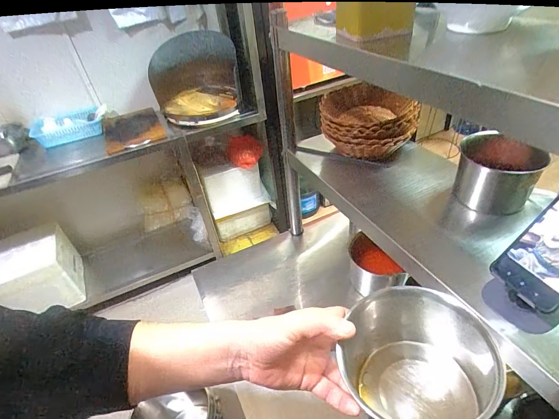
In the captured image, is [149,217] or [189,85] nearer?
[189,85]

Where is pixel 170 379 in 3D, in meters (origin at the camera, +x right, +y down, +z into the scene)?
(-0.118, 0.185, 0.354)

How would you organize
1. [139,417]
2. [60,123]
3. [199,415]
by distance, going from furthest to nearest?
[60,123], [199,415], [139,417]

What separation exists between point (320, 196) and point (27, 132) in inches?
62.50

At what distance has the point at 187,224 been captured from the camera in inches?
81.45

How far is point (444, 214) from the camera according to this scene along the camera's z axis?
633 mm

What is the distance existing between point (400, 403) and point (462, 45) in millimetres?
490

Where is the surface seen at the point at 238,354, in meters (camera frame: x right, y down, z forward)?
(-0.043, 0.153, 0.344)

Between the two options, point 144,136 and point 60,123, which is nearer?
point 144,136

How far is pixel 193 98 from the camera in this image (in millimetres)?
1575

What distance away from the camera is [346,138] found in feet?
2.29

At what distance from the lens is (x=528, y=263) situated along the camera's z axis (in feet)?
1.26

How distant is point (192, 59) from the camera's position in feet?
4.86

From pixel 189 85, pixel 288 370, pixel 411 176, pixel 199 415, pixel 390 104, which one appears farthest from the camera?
pixel 189 85

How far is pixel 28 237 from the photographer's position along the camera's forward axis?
1642 millimetres

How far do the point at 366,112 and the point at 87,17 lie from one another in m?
1.34

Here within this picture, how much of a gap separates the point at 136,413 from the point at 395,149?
109.9cm

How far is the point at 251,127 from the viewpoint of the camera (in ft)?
5.25

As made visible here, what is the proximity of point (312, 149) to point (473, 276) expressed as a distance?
1.449ft

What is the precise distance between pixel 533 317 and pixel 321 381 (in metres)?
0.28

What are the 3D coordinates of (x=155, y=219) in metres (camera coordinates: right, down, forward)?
(-0.787, 0.063, 2.062)

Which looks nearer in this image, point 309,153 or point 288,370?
point 288,370

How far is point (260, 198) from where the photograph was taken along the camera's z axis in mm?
2098
